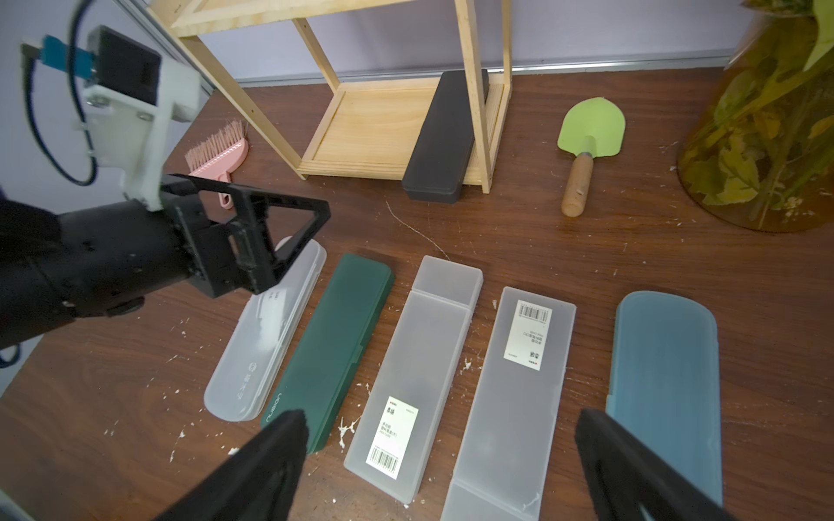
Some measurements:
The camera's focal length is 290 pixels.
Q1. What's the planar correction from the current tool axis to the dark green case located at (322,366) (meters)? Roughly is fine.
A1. left 0.12; down 0.15

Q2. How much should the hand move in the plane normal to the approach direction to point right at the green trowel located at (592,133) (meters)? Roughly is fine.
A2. right 0.20; up 0.06

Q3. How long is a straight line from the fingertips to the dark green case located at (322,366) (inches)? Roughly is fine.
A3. 10

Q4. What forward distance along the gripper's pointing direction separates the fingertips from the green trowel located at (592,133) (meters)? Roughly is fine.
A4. 0.34

